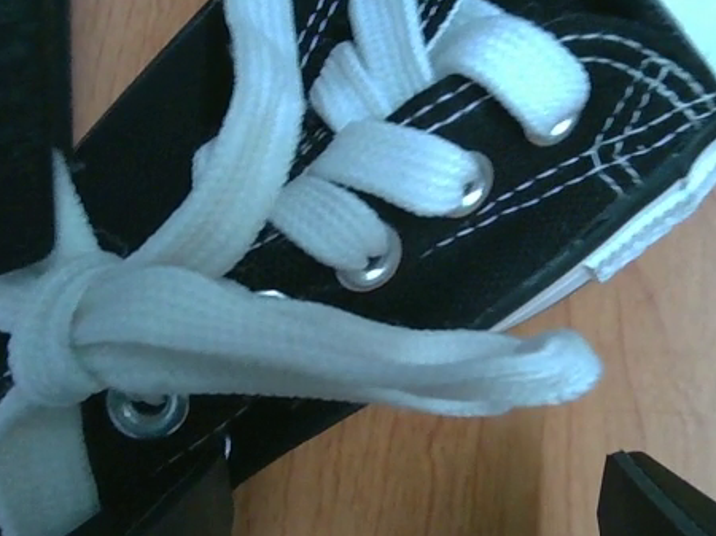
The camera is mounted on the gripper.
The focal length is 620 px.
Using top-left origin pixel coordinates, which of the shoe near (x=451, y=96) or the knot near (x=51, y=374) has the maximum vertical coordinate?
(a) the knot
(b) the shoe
a
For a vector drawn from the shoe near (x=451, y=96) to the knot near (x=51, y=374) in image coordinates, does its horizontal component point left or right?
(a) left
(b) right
a
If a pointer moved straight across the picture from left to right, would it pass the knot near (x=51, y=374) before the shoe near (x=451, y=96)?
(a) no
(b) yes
b
